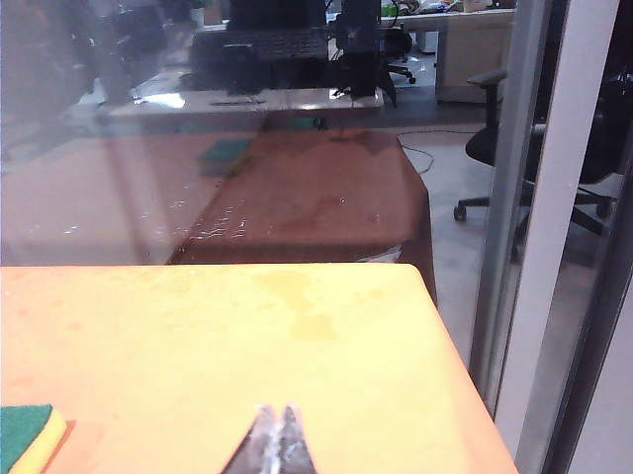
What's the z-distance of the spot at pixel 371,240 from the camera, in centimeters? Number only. 56.6
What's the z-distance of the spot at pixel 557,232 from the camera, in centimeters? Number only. 43.3
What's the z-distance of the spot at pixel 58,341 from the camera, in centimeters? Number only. 41.7
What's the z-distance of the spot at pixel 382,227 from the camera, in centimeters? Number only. 59.3
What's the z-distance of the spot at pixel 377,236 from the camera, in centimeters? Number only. 57.5
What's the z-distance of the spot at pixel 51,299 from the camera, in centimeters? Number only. 47.5
